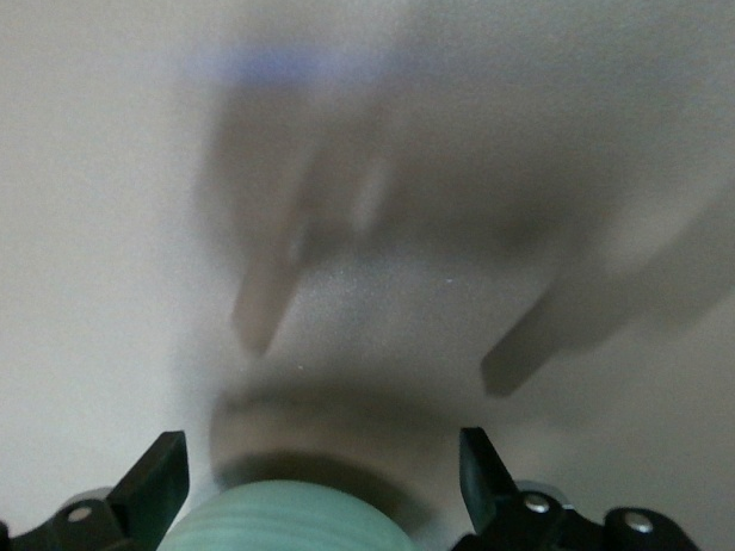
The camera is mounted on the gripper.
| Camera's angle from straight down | 33 degrees |
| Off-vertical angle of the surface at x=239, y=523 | 17 degrees |
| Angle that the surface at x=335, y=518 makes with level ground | 70 degrees |
